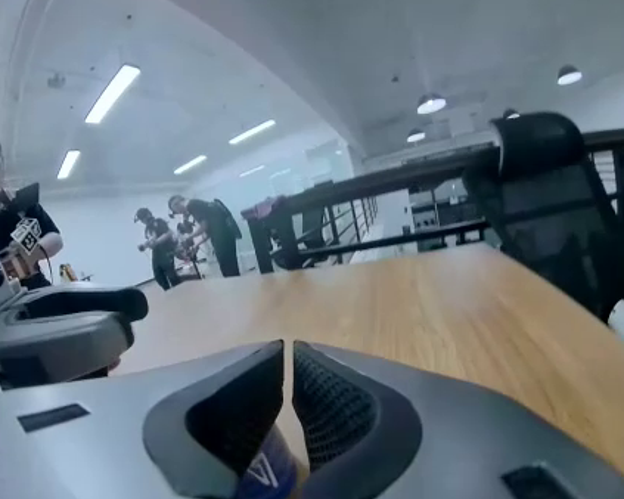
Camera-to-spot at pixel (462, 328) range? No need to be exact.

~11 inches

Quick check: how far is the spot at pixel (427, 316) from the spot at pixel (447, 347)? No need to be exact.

~3 inches

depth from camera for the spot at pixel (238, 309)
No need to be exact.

~21 inches

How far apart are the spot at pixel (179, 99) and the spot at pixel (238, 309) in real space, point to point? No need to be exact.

~175 inches

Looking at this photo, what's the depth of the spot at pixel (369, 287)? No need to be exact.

~20 inches

